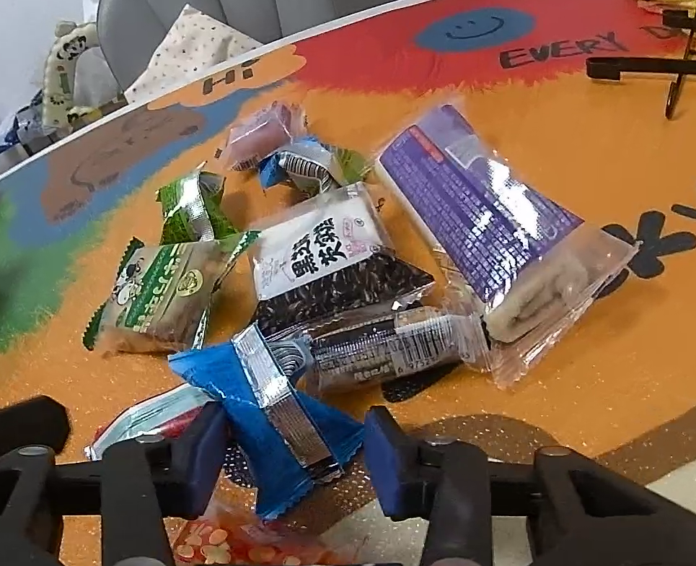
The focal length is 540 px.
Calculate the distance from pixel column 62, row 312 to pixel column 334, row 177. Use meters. Roughly 0.168 m
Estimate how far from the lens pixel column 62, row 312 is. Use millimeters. Roughly 272 mm
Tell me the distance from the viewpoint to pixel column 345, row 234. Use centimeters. Roughly 18.9 cm
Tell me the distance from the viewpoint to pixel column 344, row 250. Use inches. Roughly 7.2 in
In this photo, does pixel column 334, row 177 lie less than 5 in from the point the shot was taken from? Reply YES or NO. NO
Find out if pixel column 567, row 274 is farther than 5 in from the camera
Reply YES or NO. YES
